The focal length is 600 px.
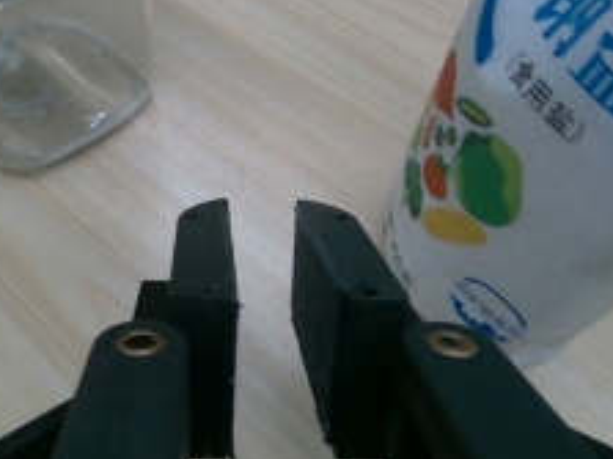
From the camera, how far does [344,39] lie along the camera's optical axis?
0.839 ft

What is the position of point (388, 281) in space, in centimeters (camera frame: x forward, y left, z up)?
(8.3, -1.1, -0.7)

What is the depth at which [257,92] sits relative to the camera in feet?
0.749

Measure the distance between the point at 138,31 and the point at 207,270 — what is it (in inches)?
5.01

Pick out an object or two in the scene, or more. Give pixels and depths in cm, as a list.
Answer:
- jar (20, 48): 15.1 cm

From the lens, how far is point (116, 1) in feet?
0.538

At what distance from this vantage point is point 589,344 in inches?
7.64

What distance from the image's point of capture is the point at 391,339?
0.261ft

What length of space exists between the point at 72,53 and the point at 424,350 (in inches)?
5.43

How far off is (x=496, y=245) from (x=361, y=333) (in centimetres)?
6.0

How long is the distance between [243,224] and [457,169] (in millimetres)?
81

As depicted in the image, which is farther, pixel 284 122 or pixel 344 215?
pixel 284 122

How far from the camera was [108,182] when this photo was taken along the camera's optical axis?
0.191m

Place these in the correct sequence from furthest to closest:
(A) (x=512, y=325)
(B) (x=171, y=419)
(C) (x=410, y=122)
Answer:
1. (C) (x=410, y=122)
2. (A) (x=512, y=325)
3. (B) (x=171, y=419)

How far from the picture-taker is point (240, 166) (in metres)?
0.206

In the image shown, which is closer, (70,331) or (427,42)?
(70,331)

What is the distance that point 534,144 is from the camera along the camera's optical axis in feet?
0.367

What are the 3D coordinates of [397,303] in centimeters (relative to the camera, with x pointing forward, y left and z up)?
(7.9, -1.1, -0.9)
